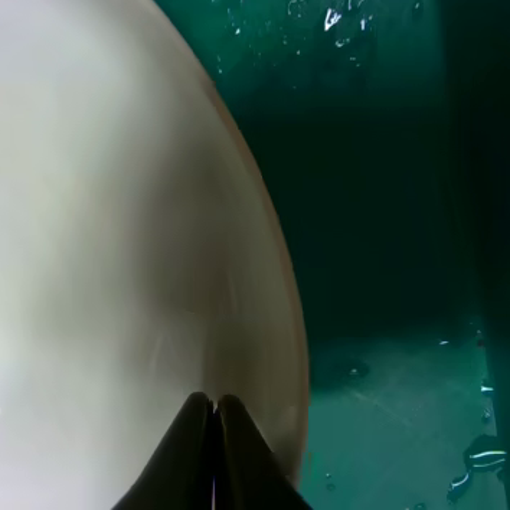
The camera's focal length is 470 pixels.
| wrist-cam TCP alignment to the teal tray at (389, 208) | 3.3 cm right and 4.2 cm up. |
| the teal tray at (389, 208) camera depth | 8.6 cm. |
